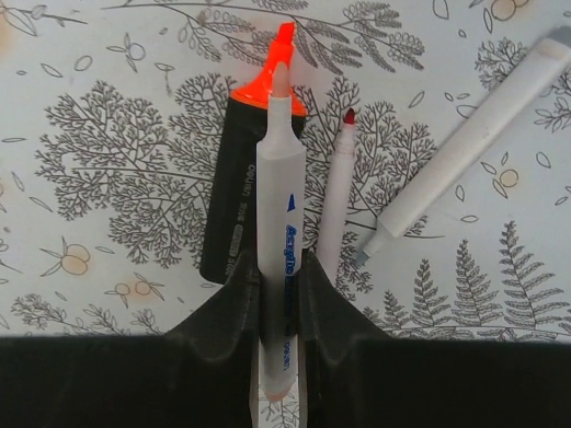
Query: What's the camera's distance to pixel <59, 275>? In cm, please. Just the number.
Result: 18.4
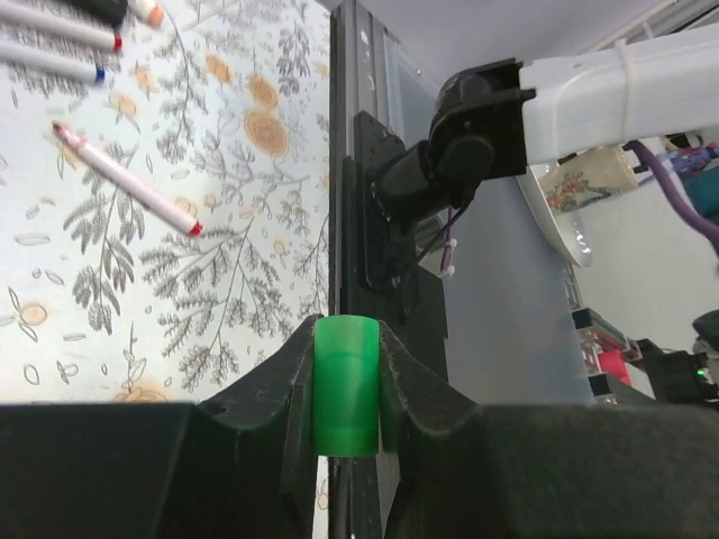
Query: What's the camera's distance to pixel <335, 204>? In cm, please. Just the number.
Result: 36.4
